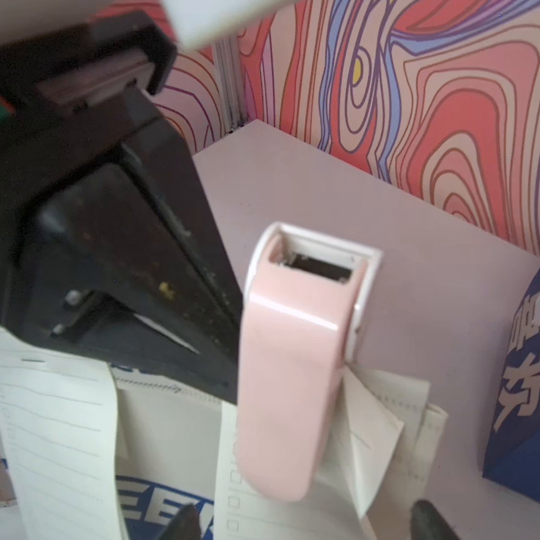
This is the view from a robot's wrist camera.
Question for the scene: gripper goes 2 inches ahead in its facing direction — is the lined receipt near (51,392) still beyond it?

yes

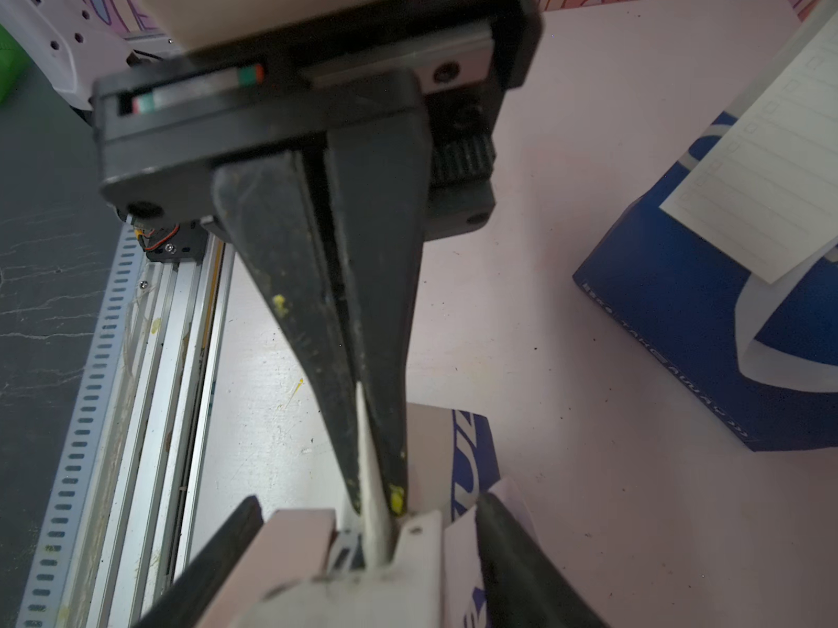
Question for the scene: gripper goes 3.7 inches ahead in its facing direction — is the lined receipt near (782,194) still beyond it?

yes

